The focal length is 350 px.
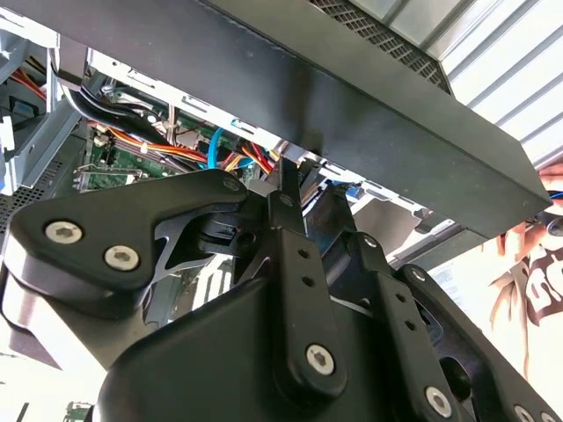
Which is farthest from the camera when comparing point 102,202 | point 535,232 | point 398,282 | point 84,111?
point 535,232

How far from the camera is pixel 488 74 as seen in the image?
30.1 cm

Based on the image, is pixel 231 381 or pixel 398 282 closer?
pixel 231 381

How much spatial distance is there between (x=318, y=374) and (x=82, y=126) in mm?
394

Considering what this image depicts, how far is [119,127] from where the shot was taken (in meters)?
0.242

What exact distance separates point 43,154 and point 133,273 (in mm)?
226

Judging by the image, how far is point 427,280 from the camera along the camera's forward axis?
119mm

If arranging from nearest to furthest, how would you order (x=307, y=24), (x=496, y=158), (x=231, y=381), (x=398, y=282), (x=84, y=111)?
(x=231, y=381) → (x=398, y=282) → (x=307, y=24) → (x=496, y=158) → (x=84, y=111)

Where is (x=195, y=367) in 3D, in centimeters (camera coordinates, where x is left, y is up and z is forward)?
(1.4, -2.7, 5.9)

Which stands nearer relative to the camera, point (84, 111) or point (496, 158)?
point (496, 158)

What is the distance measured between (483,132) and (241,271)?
141mm

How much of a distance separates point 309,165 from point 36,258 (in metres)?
0.122

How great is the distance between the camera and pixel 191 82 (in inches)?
5.18

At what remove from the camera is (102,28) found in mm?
118

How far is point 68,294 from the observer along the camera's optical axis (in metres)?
0.067

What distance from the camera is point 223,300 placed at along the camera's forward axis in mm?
76

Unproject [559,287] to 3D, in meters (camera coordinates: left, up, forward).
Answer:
(-0.432, -0.121, 0.534)

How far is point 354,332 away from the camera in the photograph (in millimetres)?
85

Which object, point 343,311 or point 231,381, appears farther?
point 343,311

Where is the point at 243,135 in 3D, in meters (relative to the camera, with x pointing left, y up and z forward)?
(0.017, 0.033, 0.158)

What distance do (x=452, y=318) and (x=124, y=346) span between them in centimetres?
8.9

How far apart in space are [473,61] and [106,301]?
0.333 meters

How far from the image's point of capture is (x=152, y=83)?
0.456ft
